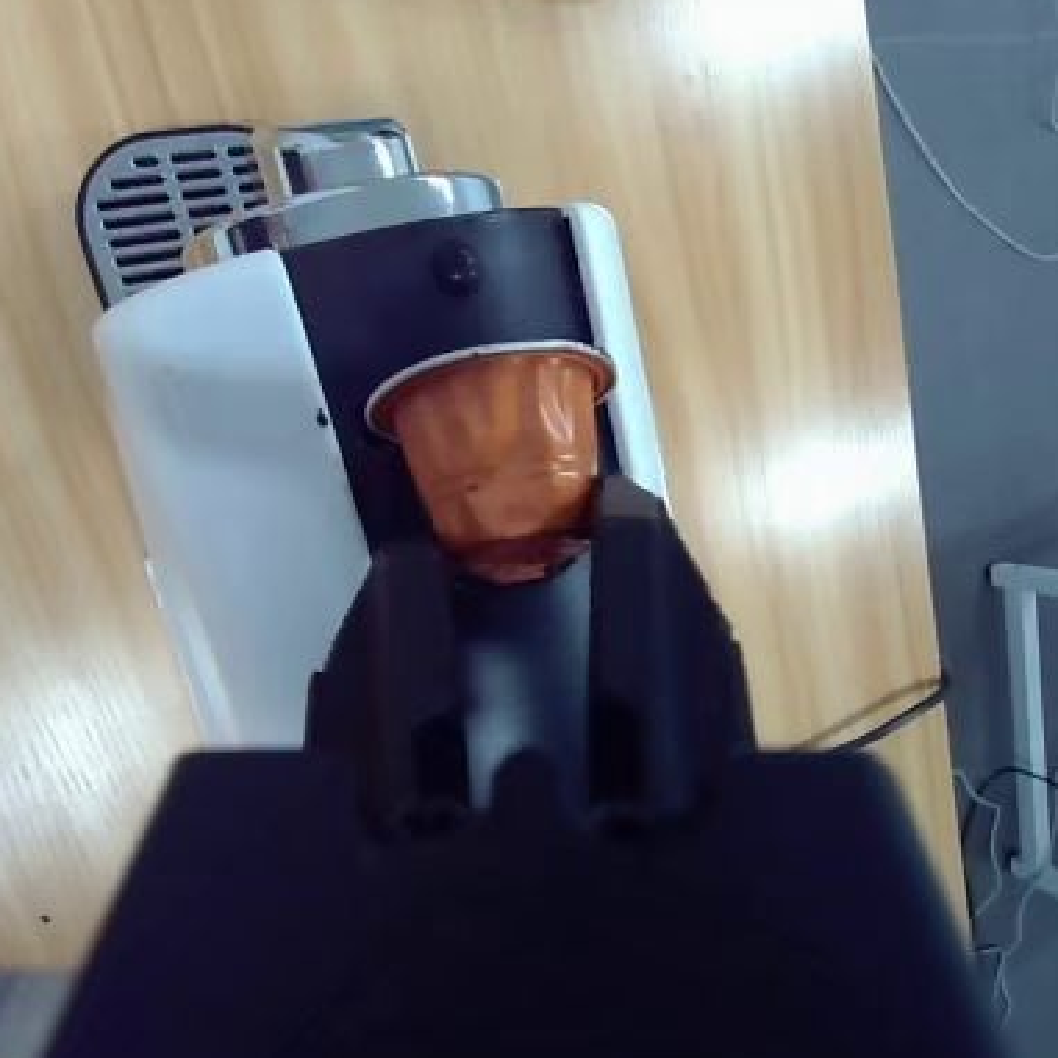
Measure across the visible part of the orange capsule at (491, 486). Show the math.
Real span ≈ 3.2 cm
Opposite edges: (491, 348), (491, 578)
Span in the image = 578 − 348 = 230 px
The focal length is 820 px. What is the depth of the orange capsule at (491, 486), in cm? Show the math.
Distance from the camera = focal length × real span / span in the image = 820 × 3.2 / 230 = 11.4 cm
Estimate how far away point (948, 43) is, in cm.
149.6
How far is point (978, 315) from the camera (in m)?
1.621
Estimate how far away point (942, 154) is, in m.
1.522
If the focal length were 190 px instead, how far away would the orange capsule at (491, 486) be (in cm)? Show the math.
Distance from the camera = focal length × real span / span in the image = 190 × 3.2 / 230 = 2.6 cm
